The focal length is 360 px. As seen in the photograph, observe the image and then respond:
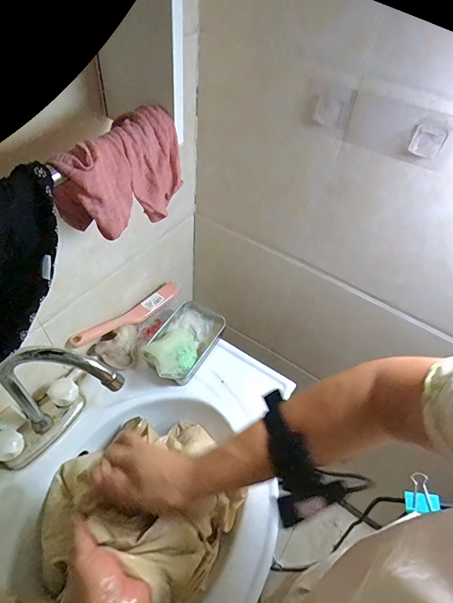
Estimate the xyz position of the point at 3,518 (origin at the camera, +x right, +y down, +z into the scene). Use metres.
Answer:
(-0.303, 0.296, 0.490)

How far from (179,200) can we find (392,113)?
36.1 cm

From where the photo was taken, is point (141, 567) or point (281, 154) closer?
point (141, 567)

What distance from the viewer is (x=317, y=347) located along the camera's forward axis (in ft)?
2.616

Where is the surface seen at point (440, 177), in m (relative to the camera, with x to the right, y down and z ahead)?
(0.250, -0.146, 0.421)

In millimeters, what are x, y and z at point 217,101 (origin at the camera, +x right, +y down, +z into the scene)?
(-14, -296, 534)

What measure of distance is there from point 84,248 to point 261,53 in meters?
0.341

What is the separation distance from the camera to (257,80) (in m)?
0.477

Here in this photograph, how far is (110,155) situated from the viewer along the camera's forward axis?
0.330 m

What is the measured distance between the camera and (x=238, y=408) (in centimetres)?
60.8

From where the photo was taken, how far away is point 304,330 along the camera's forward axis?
785 millimetres

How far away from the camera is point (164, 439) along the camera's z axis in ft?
1.789

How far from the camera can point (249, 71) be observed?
47.5 centimetres

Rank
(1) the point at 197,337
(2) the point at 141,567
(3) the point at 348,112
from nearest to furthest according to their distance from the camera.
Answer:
(2) the point at 141,567 → (3) the point at 348,112 → (1) the point at 197,337

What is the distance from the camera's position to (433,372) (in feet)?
0.928

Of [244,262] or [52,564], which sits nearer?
[52,564]

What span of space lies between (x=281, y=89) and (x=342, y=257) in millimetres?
267

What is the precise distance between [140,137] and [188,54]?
235 millimetres

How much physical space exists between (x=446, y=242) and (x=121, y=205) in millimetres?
391

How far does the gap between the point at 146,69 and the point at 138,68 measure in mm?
11

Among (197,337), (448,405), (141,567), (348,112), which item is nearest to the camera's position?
(448,405)

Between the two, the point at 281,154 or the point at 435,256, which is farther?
the point at 281,154

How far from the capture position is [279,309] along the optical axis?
0.784 m
